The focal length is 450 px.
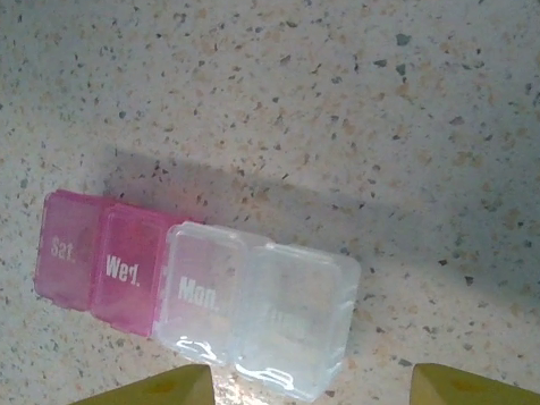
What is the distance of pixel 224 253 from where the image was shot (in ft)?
0.426

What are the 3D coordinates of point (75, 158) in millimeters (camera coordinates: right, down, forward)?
(-81, -18, 192)

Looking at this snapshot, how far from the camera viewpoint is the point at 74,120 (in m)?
0.193

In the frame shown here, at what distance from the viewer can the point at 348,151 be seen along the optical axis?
0.450 feet

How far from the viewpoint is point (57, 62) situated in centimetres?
19.8

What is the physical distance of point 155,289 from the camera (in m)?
0.140

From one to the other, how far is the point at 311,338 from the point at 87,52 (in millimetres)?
148

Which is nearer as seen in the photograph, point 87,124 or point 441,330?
point 441,330

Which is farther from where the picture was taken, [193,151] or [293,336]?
[193,151]

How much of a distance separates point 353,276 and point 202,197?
0.064m

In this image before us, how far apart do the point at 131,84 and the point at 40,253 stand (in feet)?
0.235

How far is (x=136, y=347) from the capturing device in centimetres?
17.4

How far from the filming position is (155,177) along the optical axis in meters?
0.172

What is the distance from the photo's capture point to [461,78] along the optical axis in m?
0.123

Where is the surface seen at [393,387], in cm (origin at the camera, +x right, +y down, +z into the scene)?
(3.7, 5.6, 12.8)

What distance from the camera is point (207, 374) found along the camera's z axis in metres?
0.089

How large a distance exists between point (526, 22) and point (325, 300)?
3.65 inches

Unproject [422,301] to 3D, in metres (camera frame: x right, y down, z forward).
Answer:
(0.045, 0.029, 0.125)

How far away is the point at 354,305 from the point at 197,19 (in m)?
0.115

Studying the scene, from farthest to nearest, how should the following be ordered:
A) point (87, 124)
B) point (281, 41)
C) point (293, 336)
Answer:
1. point (87, 124)
2. point (281, 41)
3. point (293, 336)

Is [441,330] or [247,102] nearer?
[441,330]

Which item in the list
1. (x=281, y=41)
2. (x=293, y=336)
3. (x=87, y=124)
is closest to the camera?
(x=293, y=336)

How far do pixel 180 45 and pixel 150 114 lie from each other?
0.091 feet
